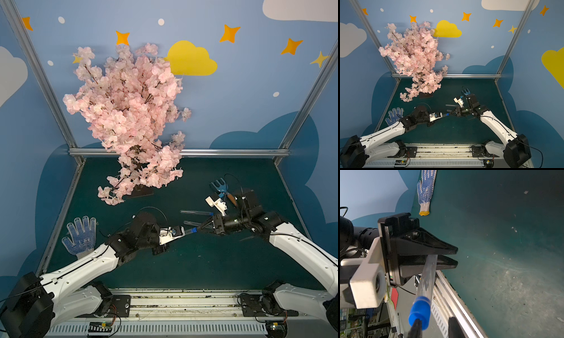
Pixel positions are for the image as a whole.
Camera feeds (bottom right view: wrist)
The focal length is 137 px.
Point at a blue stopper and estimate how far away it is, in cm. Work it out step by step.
Pixel: (419, 311)
Edges: (410, 310), (430, 315)
Span in pixels = sqrt((430 - 410)^2 + (315 - 310)^2) = 21 px
True span ≈ 1.5 cm
Distance from the camera = focal length * true span / span in pixels = 137 * 1.5 / 21 = 9.8 cm
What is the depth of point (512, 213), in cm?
25.2
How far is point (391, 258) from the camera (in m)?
0.187
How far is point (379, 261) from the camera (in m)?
0.159
